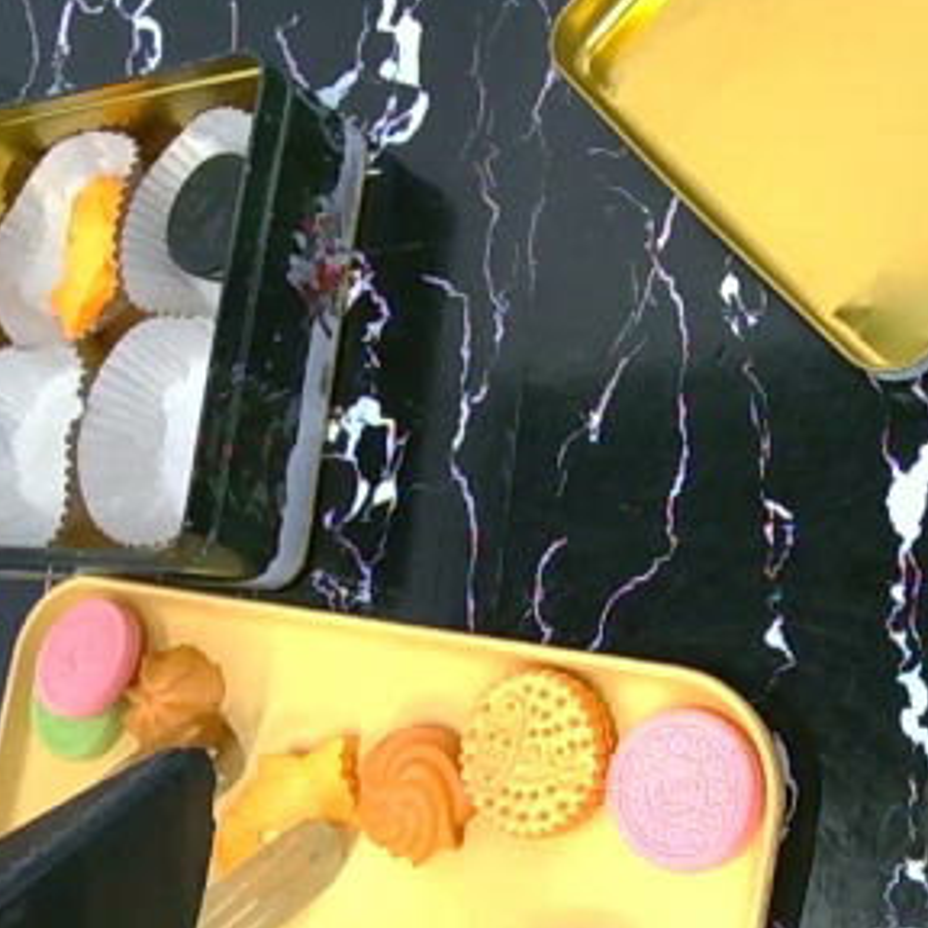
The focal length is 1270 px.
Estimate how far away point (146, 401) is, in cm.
43.9
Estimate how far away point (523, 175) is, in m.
0.413
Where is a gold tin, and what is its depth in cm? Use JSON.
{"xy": [298, 310], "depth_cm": 41.7}
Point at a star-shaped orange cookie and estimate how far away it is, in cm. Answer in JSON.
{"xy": [301, 791], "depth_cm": 39.8}
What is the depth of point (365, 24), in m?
0.458
